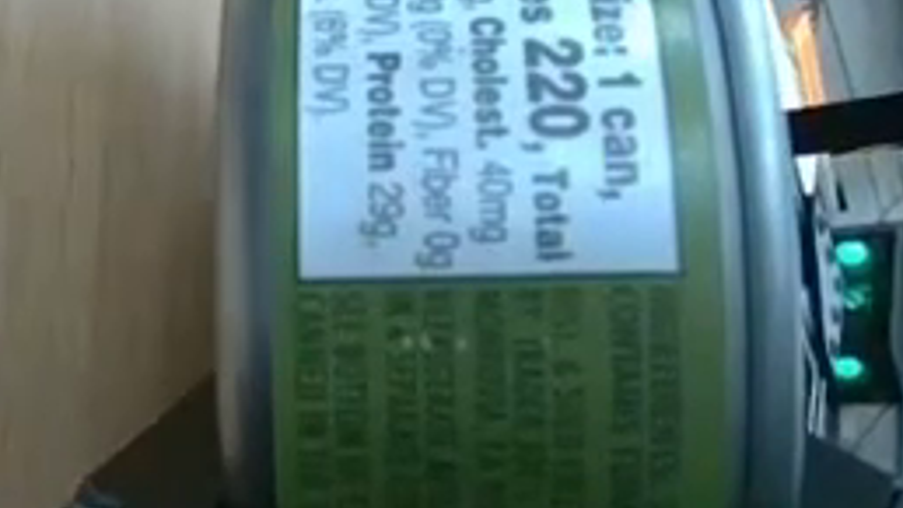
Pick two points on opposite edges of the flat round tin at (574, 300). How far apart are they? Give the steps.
True size ~ 3.5 cm
Opposite edges: (217, 298), (801, 302)
Apparent size = sqrt((801 - 217)**2 + (302 - 298)**2) = 584 px
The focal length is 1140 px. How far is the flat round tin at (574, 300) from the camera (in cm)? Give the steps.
Distance = focal length * true size / apparent size = 1140 * 3.5 / 584 = 6.8 cm
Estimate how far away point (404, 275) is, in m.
0.067
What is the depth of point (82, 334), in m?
0.119
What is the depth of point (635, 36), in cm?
7.0
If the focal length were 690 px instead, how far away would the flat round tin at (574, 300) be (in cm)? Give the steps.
Distance = focal length * true size / apparent size = 690 * 3.5 / 584 = 4.1 cm
